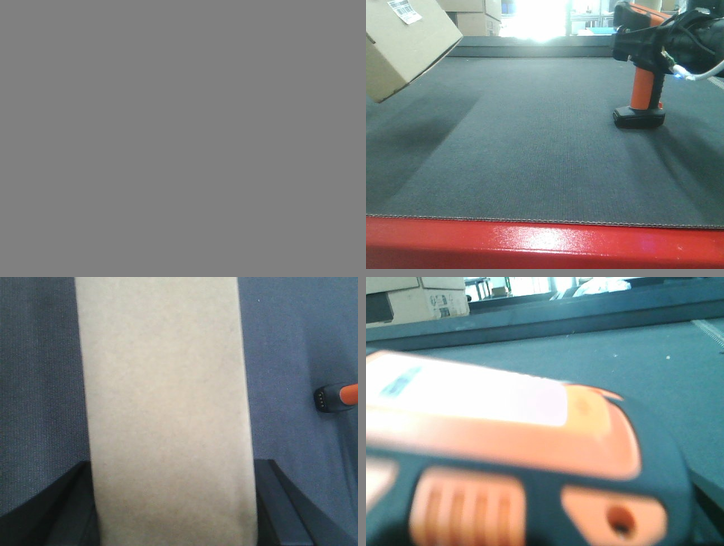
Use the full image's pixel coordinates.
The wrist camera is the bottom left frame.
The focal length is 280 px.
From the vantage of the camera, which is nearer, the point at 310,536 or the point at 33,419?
the point at 310,536

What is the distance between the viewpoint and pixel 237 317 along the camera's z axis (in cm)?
8.4

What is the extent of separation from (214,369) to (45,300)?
0.954ft

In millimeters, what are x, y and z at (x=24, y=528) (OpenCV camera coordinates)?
(-33, 28, 62)

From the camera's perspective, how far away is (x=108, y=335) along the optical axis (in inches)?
3.20

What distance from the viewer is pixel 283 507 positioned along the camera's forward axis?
0.07 m

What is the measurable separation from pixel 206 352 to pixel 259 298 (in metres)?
0.42

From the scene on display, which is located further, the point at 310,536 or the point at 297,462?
the point at 297,462

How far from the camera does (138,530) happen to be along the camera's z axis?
78 millimetres

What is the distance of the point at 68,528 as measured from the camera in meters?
0.07

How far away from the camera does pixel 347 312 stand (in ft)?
1.79

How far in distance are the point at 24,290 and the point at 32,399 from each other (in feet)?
0.39

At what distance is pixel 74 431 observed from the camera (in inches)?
11.69

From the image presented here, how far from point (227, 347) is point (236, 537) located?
0.176ft

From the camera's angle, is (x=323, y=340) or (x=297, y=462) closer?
(x=297, y=462)

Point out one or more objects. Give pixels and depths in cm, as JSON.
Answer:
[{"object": "package", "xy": [165, 400], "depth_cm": 7.9}, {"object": "scanner gun", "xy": [336, 396], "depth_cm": 44.7}]

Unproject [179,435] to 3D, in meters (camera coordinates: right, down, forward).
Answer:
(0.002, 0.010, 0.079)

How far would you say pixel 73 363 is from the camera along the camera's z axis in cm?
30.7
